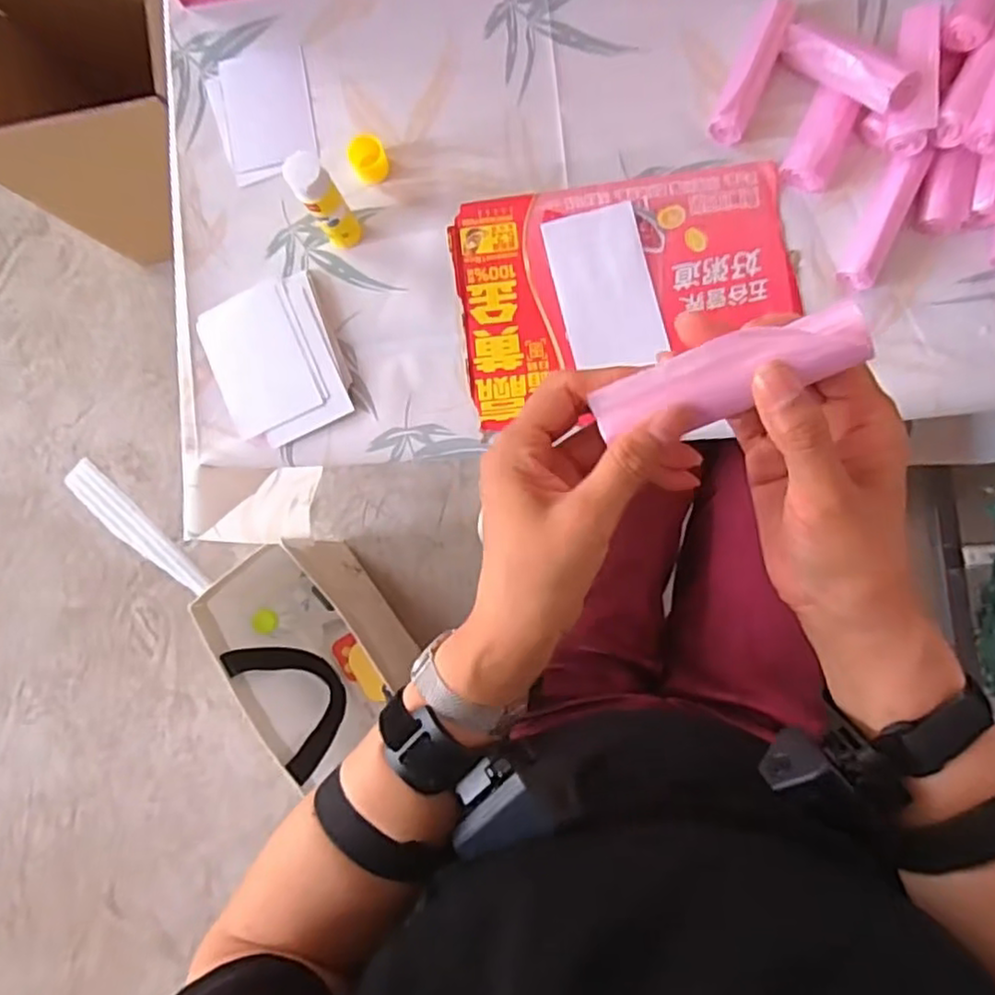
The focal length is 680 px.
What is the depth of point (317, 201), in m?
0.54
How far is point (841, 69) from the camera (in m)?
0.51
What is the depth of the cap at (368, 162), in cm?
59.3
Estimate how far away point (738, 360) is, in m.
0.28
